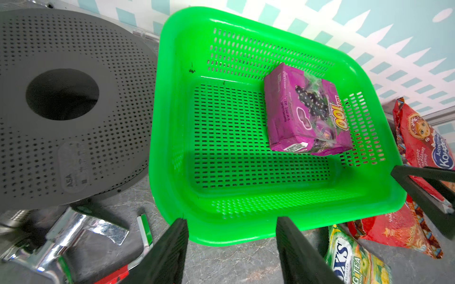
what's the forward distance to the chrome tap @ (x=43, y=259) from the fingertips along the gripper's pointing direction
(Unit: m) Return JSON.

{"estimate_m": 0.023}

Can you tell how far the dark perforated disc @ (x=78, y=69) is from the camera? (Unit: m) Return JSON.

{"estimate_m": 0.171}

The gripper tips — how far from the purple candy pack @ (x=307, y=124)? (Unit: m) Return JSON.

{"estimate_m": 0.222}

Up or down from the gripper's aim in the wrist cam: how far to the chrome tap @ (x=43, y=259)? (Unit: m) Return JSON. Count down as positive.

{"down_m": 0.076}

